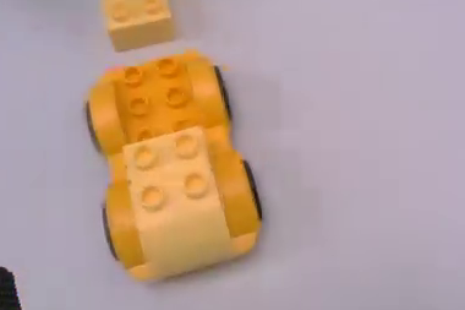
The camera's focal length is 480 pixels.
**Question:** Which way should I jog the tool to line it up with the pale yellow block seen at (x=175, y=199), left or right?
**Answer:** Left, judging by the image.

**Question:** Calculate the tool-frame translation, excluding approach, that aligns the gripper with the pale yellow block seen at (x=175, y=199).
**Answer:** Go 2.6 cm left and 3.0 cm down.

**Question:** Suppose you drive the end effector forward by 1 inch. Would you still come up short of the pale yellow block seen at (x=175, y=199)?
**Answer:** Yes

